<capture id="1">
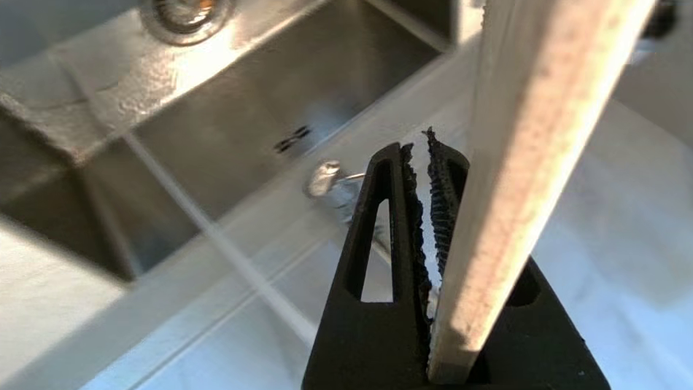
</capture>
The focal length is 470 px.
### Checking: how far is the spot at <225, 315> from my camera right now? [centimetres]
Around 65.0 cm.

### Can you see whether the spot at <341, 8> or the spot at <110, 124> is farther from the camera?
The spot at <341, 8>.

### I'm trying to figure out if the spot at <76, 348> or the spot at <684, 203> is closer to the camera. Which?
The spot at <76, 348>.

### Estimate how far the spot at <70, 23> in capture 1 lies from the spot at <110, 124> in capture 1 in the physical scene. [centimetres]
Around 15.0 cm.

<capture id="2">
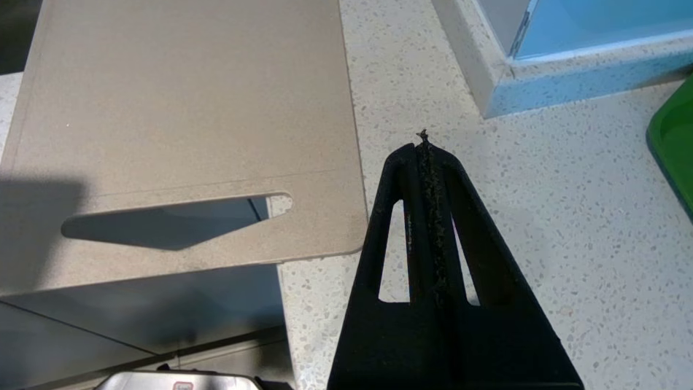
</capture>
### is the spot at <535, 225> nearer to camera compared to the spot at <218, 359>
Yep.

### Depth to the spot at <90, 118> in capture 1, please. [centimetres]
Around 59.9 cm.

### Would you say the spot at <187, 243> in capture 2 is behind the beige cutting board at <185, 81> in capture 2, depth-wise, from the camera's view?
Nope.

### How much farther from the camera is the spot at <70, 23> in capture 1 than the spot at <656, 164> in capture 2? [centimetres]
16.6 cm.

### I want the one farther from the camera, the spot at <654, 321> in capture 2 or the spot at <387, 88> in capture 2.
The spot at <387, 88> in capture 2.

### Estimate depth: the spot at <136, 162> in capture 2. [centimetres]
Around 35.0 cm.

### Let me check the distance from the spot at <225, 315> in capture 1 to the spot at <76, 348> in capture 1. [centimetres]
Around 17.1 cm.

